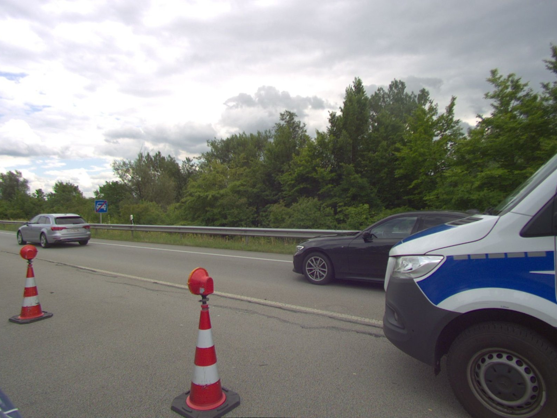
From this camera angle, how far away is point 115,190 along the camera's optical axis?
161ft

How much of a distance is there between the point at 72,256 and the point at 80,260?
161cm

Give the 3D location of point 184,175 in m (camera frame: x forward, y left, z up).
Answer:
(78.64, 21.58, 7.51)

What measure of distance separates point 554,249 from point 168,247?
1358 cm

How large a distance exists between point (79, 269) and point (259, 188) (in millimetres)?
13242

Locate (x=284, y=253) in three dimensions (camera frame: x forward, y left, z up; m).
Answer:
(11.80, -0.20, -1.46)

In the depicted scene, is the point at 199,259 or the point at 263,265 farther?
the point at 199,259

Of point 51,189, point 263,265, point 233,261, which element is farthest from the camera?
point 51,189

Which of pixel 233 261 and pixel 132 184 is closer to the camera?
pixel 233 261

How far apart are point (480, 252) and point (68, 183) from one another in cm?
6986

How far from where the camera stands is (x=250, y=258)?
10541 mm

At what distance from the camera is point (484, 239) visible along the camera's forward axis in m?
2.44

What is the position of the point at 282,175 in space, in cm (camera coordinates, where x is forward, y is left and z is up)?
(2088, -25, 194)

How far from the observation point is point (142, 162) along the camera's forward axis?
50.9 meters

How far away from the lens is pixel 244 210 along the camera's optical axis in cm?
1952

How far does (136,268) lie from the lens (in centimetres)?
919

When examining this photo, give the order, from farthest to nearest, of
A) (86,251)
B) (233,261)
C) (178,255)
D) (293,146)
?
(293,146) → (86,251) → (178,255) → (233,261)

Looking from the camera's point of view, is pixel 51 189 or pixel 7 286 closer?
pixel 7 286

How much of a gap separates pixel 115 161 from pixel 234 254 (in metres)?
44.9

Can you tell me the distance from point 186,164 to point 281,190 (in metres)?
60.0

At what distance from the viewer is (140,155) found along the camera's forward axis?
2002 inches

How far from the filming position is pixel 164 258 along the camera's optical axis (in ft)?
36.0

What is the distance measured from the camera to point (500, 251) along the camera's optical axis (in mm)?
2376
